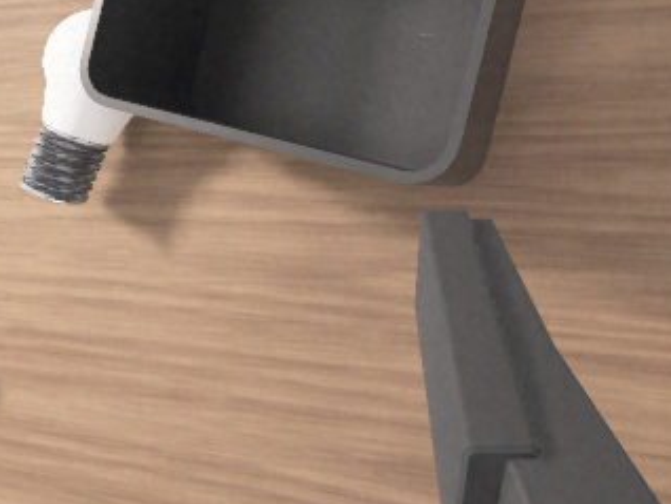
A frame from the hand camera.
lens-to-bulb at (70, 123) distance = 22.6 cm
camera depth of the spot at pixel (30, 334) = 28.1 cm
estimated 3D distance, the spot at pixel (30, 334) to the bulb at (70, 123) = 10.2 cm
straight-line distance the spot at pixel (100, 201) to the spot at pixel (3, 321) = 7.1 cm
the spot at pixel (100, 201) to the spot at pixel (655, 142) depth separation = 7.3 cm
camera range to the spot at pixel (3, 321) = 28.5 cm
